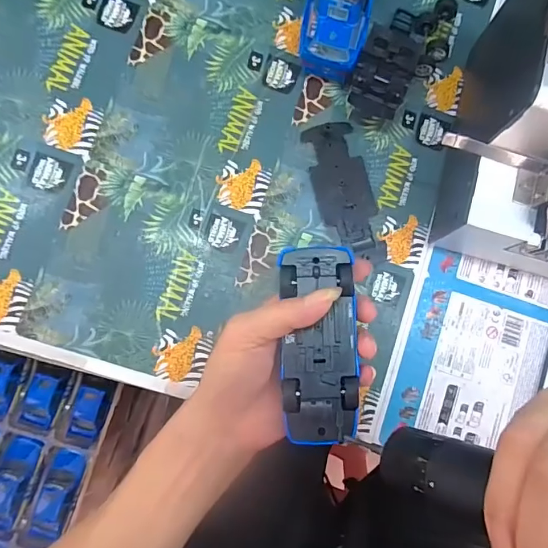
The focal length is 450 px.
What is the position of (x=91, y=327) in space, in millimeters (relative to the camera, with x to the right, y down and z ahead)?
(-136, 42, 360)

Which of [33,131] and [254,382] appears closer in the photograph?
[254,382]

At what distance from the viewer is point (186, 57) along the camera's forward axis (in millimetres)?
389

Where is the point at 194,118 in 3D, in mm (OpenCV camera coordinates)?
(-62, -127, 381)

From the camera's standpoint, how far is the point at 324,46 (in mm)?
391

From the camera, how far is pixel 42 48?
0.39 m

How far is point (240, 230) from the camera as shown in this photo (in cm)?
37.1

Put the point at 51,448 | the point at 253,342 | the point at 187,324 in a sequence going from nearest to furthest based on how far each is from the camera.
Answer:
the point at 253,342
the point at 187,324
the point at 51,448

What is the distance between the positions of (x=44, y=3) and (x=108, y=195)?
6.52 inches

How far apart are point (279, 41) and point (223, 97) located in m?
0.07

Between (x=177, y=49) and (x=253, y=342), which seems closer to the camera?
(x=253, y=342)

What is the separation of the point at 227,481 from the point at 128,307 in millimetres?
152

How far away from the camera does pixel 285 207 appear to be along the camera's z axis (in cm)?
37.4

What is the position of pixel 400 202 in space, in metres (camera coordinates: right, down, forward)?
(0.110, -0.061, 0.375)

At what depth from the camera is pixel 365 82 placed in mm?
360

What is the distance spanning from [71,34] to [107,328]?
23.8cm

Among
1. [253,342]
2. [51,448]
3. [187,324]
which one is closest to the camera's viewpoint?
[253,342]

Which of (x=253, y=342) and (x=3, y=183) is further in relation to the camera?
(x=3, y=183)

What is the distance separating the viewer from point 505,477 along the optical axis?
5.93 inches

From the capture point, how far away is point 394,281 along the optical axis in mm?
366

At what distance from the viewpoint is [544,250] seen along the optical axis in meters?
0.30

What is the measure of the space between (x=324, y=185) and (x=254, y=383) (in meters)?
0.18

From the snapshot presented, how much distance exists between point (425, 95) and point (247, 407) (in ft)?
1.00
